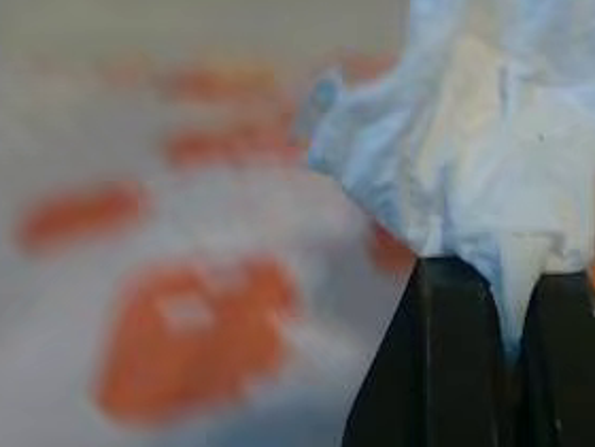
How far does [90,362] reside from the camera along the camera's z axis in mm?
148

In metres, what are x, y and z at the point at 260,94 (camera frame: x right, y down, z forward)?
(-0.009, -0.034, 0.229)

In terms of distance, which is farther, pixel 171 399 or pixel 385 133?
pixel 171 399

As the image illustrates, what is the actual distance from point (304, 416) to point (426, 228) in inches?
1.73

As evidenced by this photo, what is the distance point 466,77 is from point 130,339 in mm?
72

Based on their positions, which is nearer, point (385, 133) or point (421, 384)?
point (421, 384)

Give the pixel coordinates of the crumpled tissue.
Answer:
(591, 41)

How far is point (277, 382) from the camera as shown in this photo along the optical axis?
0.135 metres

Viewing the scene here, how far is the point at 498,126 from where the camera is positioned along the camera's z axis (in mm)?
110

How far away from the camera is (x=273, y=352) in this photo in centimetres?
13.9

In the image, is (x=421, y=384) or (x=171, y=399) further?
(x=171, y=399)

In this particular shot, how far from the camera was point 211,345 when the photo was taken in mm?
144

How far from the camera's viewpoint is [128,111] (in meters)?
0.223

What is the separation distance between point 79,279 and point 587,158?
94mm

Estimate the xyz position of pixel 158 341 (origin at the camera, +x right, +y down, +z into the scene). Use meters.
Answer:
(-0.022, 0.019, 0.147)

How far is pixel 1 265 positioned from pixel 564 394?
0.407ft

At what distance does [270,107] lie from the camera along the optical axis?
0.216m

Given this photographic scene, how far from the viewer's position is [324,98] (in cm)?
12.1
